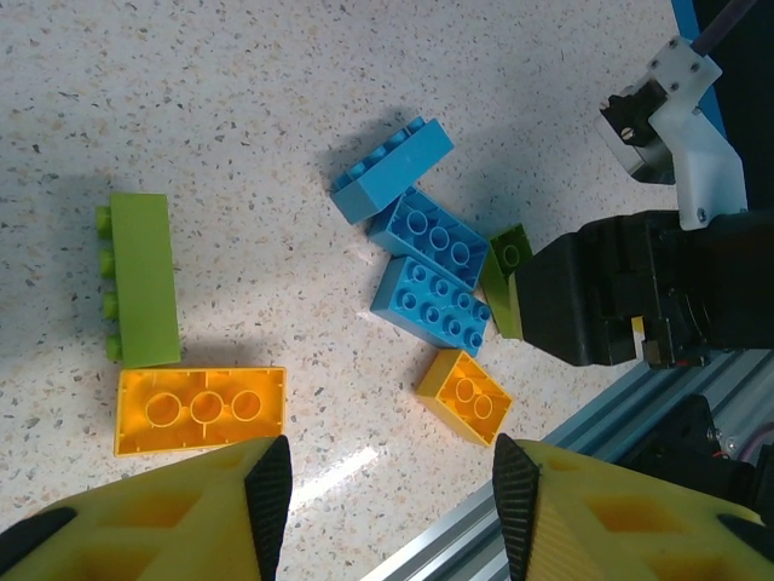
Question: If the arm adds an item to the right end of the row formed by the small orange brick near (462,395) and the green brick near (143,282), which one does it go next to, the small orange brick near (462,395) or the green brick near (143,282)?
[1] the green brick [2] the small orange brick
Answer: 2

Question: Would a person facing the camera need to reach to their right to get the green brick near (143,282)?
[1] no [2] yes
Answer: 2

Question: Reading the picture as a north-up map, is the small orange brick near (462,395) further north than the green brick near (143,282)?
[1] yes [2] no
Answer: 2

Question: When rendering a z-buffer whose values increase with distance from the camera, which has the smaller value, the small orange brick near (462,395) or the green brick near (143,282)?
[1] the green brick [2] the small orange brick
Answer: 1

